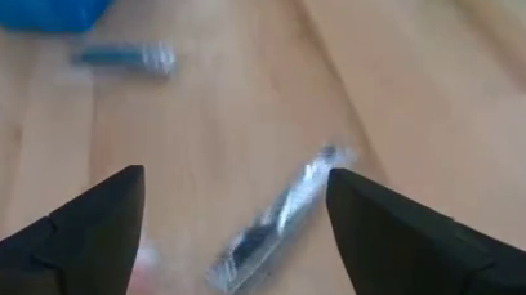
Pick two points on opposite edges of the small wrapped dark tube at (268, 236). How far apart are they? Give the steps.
True size ≈ 8.2 cm
Edge pixels: (221, 290), (347, 148)
Size in pixels = sqrt((347 - 221)^2 + (290 - 148)^2) = 190 px
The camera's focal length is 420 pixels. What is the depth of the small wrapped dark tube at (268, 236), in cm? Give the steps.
Distance from the camera = focal length * true size / size in pixels = 420 * 8.2 / 190 = 18.1 cm
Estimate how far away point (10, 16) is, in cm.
30.1
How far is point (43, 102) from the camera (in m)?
0.264
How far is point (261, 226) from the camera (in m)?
0.176
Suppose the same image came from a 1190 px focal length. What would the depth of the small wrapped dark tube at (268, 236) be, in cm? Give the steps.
Distance from the camera = focal length * true size / size in pixels = 1190 * 8.2 / 190 = 51.4 cm
